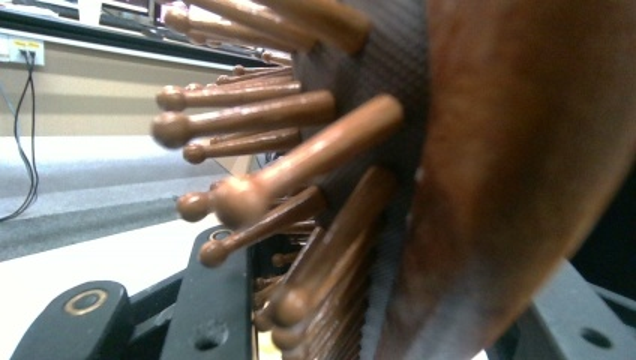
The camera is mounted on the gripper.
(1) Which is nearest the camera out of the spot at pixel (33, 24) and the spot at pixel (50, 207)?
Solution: spot at pixel (33, 24)
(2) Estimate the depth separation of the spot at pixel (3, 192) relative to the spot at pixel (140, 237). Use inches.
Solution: 31.6
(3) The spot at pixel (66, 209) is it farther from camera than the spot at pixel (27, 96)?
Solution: yes
